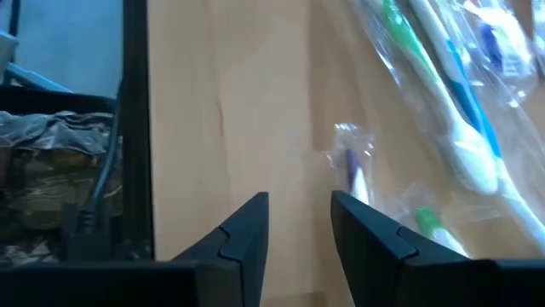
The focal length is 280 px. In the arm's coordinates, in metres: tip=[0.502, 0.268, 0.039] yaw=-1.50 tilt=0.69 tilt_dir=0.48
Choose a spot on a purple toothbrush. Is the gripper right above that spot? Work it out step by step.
Purple toothbrush: pixel (349, 166)
Going straight down, the gripper lands at: (318, 205)
Error right in the picture ≈ 0.016 m
Error up in the picture ≈ 0.019 m
Picture right, in the arm's axes = (cos(yaw), sin(yaw)) = (cos(-1.50), sin(-1.50)) = (0.071, -0.997)
Picture up, in the arm's axes = (-sin(yaw), cos(yaw)) = (0.997, 0.071)
Move = error right * picture right + error up * picture up = 0.016 * (0.071, -0.997) + 0.019 * (0.997, 0.071) = (0.020, -0.015) m
New position = tip + move = (0.502, 0.268) + (0.020, -0.015) = (0.522, 0.253) m
Distance to move = sqrt(0.020^2 + (-0.015)^2) = 0.025 m
Lined up (within 0.02 m)? 0.025 >= 0.02, so no
